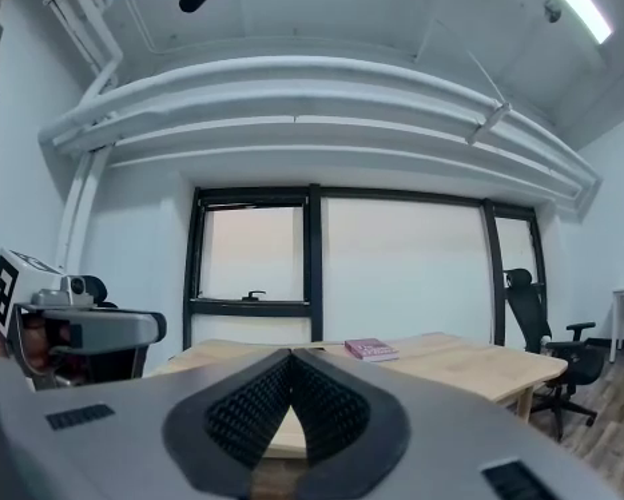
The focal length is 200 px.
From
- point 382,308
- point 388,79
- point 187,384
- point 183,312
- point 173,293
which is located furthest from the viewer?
point 382,308

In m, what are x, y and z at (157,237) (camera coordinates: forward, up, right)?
(1.038, 0.078, -0.957)

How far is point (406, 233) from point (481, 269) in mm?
840

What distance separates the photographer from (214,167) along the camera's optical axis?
1.160 metres

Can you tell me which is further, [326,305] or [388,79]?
[326,305]

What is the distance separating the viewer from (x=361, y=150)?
1263mm

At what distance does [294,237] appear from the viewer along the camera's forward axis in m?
1.454

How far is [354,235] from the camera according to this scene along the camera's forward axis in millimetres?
1493

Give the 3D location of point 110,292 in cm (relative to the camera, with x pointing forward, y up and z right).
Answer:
(95.3, -28.8, -133.5)

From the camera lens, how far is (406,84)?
0.794m

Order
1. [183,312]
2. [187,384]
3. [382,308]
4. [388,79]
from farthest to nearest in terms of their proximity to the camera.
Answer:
[382,308] > [183,312] > [388,79] > [187,384]

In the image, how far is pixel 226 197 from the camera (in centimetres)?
139.7

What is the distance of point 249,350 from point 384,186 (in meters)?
1.434

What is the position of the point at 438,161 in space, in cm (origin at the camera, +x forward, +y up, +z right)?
(130.6, 65.2, 95.1)

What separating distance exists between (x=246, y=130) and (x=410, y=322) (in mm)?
1784

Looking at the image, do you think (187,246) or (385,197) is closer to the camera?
(187,246)

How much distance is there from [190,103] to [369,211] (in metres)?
1.401

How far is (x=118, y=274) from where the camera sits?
980 mm

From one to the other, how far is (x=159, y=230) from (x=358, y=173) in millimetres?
1346

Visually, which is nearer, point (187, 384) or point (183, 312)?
point (187, 384)

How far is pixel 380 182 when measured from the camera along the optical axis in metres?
1.426

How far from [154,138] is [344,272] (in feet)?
5.458

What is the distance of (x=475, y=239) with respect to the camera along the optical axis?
5.208ft
